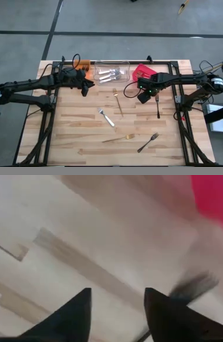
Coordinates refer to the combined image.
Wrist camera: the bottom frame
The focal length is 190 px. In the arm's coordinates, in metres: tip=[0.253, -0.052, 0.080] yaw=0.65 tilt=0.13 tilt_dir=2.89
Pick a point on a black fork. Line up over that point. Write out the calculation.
Black fork: pixel (182, 292)
Going straight down, the gripper lands at: (121, 262)
Error right in the image ≈ 0.064 m
Error up in the image ≈ -0.033 m
Image right, in the arm's axes = (cos(yaw), sin(yaw)) = (cos(0.65), sin(0.65)) = (0.796, 0.605)
Image up, in the arm's axes = (-sin(yaw), cos(yaw)) = (-0.605, 0.796)
Move = error right × image right + error up × image up = 0.064 × (0.796, 0.605) + (-0.033) × (-0.605, 0.796) = (0.071, 0.012) m
Target = tip + move = (0.253, -0.052) + (0.071, 0.012) = (0.324, -0.040) m
Distance to move = √(0.071² + 0.012²) = 0.072 m
Lined up before moving (within 0.02 m)? 0.072 ≥ 0.02, so no
